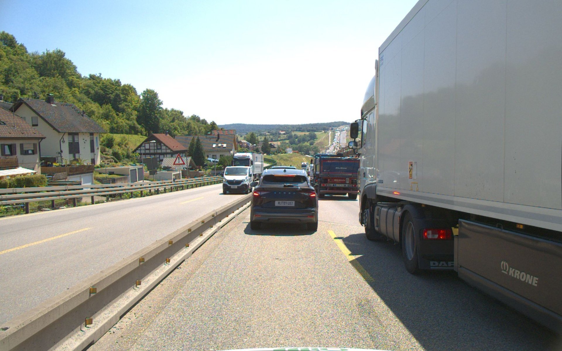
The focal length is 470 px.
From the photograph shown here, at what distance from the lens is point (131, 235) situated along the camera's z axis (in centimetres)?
1159

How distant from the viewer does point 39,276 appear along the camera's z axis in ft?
22.8

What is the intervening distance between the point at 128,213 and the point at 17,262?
9.67m

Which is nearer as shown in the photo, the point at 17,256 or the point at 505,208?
the point at 505,208

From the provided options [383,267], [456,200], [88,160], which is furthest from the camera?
[88,160]

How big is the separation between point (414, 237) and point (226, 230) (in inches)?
250

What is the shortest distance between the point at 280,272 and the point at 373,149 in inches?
175

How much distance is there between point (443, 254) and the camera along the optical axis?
21.3 ft

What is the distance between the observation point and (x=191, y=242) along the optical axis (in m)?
9.03

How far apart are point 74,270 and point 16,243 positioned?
12.1ft

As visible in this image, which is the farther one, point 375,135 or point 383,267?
point 375,135

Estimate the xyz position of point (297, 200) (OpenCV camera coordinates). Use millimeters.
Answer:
(296, 666, 11840)

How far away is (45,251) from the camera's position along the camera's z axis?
9.17 metres

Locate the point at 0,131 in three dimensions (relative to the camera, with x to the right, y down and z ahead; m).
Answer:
(-30.83, -4.21, 51.09)

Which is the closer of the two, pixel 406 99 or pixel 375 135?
pixel 406 99

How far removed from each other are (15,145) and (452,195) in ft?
187

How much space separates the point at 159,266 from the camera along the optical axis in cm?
671

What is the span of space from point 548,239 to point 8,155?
57851mm

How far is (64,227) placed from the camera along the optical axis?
13.0m

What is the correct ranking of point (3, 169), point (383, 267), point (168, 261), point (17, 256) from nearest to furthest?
point (168, 261), point (383, 267), point (17, 256), point (3, 169)

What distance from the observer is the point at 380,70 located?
9.85 m

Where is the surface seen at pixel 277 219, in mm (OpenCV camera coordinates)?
(-215, 1120, 11805)

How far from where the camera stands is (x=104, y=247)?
969cm
